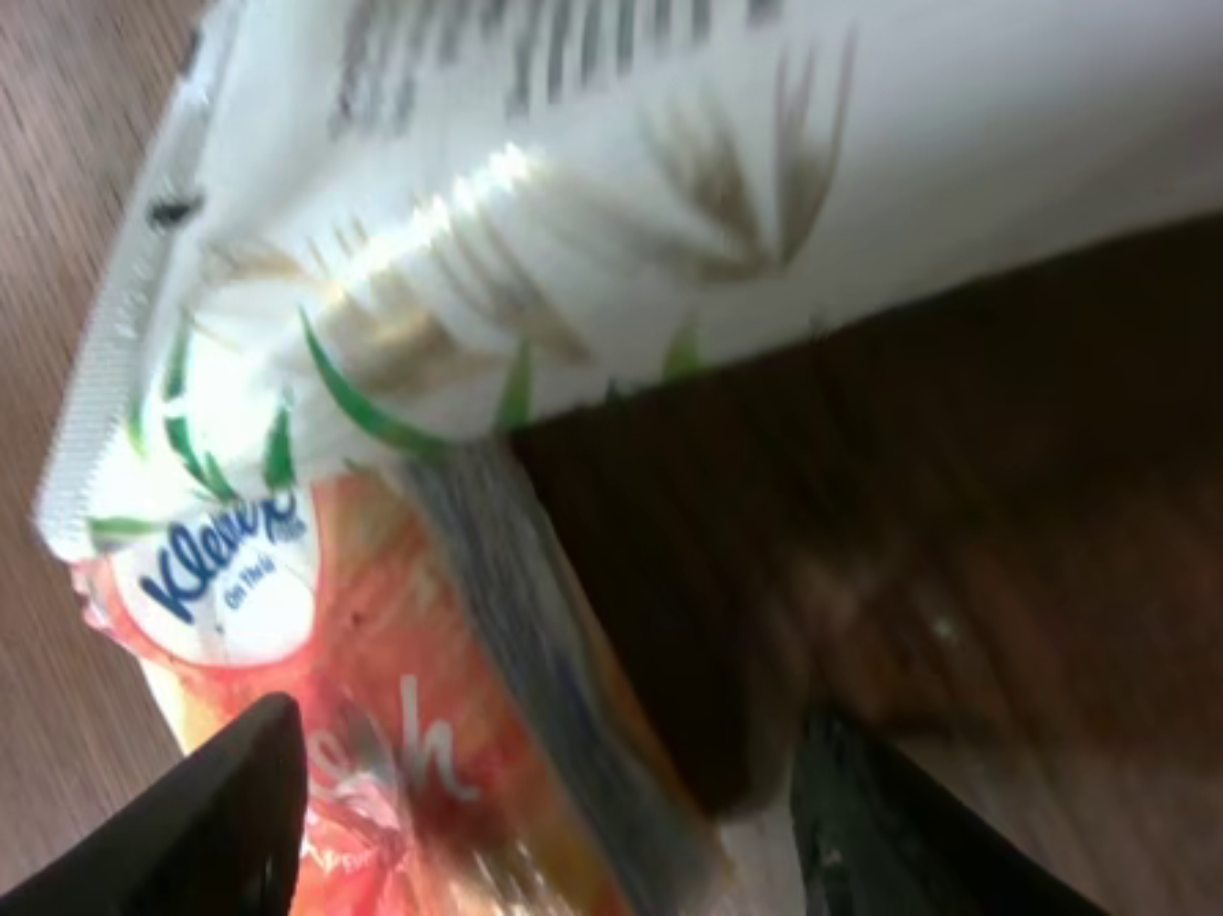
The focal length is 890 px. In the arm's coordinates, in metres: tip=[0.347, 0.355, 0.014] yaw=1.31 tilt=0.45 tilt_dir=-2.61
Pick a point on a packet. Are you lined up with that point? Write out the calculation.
Packet: at (560, 160)
Spot straight below the gripper: (536, 746)
Gap right in the picture ≈ 0.012 m
Gap up in the picture ≈ 0.055 m
Picture right, in the arm's axes = (cos(yaw), sin(yaw)) = (cos(1.31), sin(1.31)) = (0.258, 0.966)
Picture up, in the arm's axes = (-sin(yaw), cos(yaw)) = (-0.966, 0.258)
Move = gap right × picture right + gap up × picture up = 0.012 × (0.258, 0.966) + 0.055 × (-0.966, 0.258) = (-0.050, 0.026) m
New position = tip + move = (0.347, 0.355) + (-0.050, 0.026) = (0.297, 0.381) m
Distance to move = √((-0.050)² + 0.026²) = 0.056 m
Lined up (within 0.02 m)? 0.056 ≥ 0.02, so no
